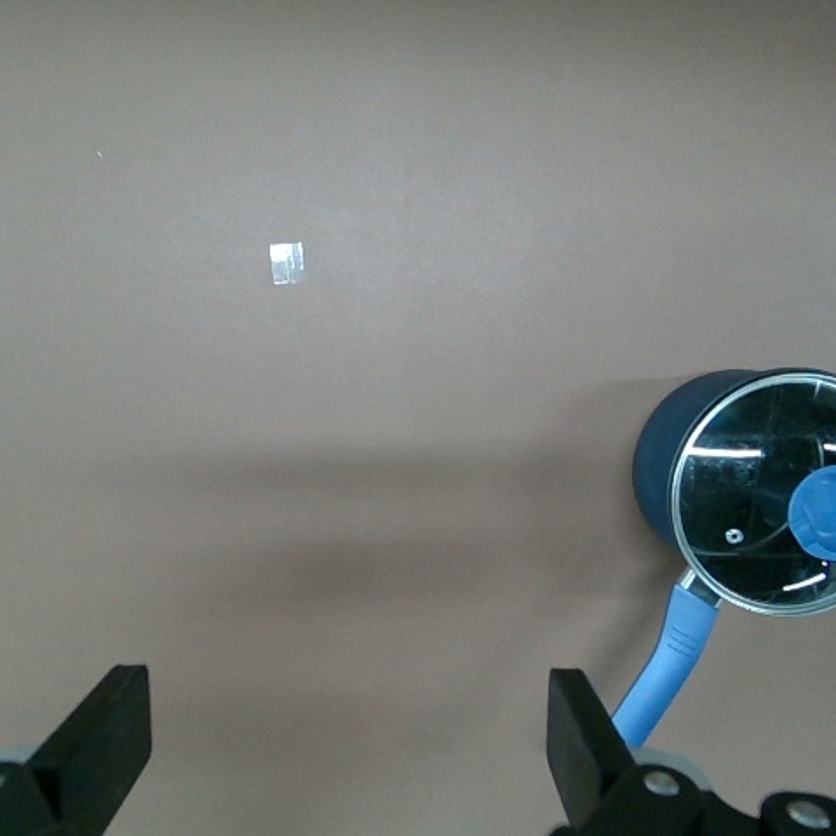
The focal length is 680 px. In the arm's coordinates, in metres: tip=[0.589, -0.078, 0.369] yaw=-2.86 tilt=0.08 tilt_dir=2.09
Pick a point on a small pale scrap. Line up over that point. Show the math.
Small pale scrap: pixel (286, 256)
Spot straight below the gripper: (372, 427)
Gap right in the image ≈ -0.062 m
Gap up in the image ≈ 0.134 m
Image right, in the arm's axes = (cos(yaw), sin(yaw)) = (cos(-2.86), sin(-2.86)) = (-0.961, -0.278)
Image up, in the arm's axes = (-sin(yaw), cos(yaw)) = (0.278, -0.961)
Move = gap right · image right + gap up · image up = -0.062 · (-0.961, -0.278) + 0.134 · (0.278, -0.961) = (0.097, -0.112) m
New position = tip + move = (0.589, -0.078) + (0.097, -0.112) = (0.686, -0.190) m
Distance to move = √(0.097² + (-0.112)²) = 0.148 m
Already lined up (within 0.02 m)? 0.148 ≥ 0.02, so no
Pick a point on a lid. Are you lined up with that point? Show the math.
Lid: pixel (793, 479)
Spot straight below the gripper: (372, 427)
Gap right in the image ≈ 0.281 m
Gap up in the image ≈ -0.026 m
Image right, in the arm's axes = (cos(yaw), sin(yaw)) = (cos(-2.86), sin(-2.86)) = (-0.961, -0.278)
Image up, in the arm's axes = (-sin(yaw), cos(yaw)) = (0.278, -0.961)
Move = gap right · image right + gap up · image up = 0.281 · (-0.961, -0.278) + (-0.026) · (0.278, -0.961) = (-0.277, -0.053) m
New position = tip + move = (0.589, -0.078) + (-0.277, -0.053) = (0.312, -0.131) m
Distance to move = √((-0.277)² + (-0.053)²) = 0.282 m
Lined up (within 0.02 m)? 0.282 ≥ 0.02, so no
